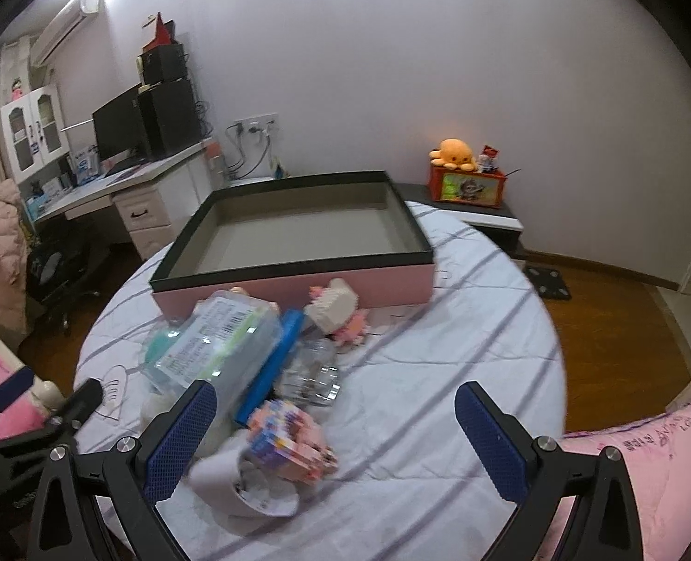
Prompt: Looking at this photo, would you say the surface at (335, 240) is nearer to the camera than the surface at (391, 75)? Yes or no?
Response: Yes.

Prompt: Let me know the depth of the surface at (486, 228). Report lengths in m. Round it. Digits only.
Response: 1.05

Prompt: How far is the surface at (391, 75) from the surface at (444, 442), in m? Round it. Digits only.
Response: 1.35

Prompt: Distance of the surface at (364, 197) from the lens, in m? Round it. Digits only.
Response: 0.44

